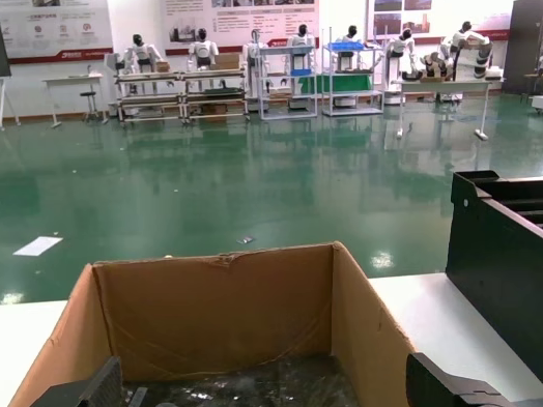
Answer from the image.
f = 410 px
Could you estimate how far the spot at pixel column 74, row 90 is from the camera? roughly 581 centimeters
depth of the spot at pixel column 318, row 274 roughly 40 centimeters
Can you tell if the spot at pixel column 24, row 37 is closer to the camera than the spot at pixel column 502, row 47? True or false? true
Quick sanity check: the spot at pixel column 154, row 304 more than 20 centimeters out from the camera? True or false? true
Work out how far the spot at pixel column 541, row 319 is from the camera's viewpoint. roughly 43 centimeters
